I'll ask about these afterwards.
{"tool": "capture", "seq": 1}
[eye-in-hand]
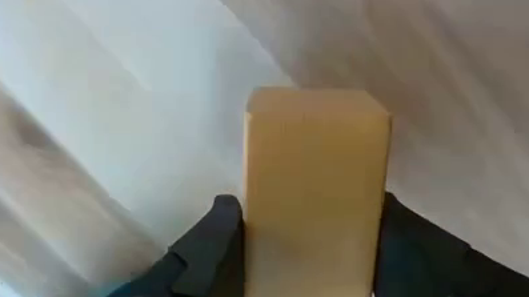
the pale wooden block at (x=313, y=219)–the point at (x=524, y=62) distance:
9cm
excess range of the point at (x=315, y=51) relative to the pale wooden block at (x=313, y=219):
5cm
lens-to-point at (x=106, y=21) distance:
15cm
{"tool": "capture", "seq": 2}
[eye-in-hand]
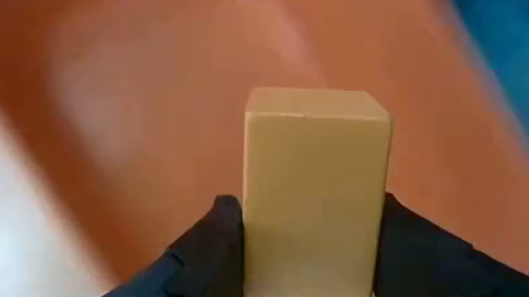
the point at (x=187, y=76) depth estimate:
19cm
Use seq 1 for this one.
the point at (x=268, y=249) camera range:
9cm
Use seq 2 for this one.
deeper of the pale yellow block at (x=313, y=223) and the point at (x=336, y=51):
the point at (x=336, y=51)
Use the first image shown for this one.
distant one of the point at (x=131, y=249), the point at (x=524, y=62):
the point at (x=131, y=249)
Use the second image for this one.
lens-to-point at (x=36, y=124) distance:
18cm
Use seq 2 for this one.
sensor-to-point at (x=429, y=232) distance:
8cm
